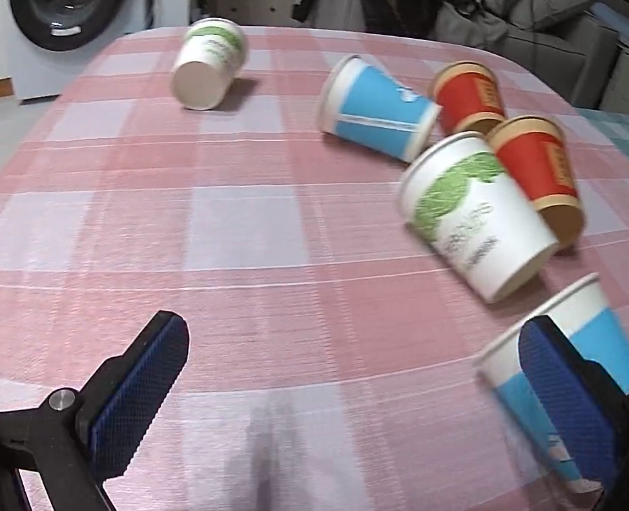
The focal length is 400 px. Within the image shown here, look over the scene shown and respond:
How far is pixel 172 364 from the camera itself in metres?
0.112

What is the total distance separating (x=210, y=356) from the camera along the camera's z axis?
0.205m

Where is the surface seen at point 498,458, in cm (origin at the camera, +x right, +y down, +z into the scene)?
(9.2, 11.0, 17.3)

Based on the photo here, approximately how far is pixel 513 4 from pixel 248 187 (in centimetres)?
209.1

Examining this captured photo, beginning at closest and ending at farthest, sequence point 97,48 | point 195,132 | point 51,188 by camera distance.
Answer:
point 51,188
point 195,132
point 97,48

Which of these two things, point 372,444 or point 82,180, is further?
point 82,180

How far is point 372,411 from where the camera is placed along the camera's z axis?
0.192m

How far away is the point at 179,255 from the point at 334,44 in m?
0.499

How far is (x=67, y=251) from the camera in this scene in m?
0.238

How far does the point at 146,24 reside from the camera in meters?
1.476

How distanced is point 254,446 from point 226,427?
0.016m

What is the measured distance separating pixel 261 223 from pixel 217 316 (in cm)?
8.4

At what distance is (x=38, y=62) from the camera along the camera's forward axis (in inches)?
52.95

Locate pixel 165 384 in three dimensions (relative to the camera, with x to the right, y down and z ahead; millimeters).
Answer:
(-44, 38, 106)

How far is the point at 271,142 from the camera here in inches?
14.02

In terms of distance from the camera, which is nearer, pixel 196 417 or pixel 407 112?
pixel 196 417

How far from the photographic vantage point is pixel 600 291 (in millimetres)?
161

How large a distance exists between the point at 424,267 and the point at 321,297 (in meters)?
0.078

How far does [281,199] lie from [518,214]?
0.173 m

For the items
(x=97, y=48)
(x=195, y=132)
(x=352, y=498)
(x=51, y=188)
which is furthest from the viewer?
(x=97, y=48)

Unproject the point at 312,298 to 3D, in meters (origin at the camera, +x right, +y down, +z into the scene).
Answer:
(-0.002, 0.026, 0.240)

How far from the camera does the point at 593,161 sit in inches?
16.38

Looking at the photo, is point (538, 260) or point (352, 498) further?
point (538, 260)
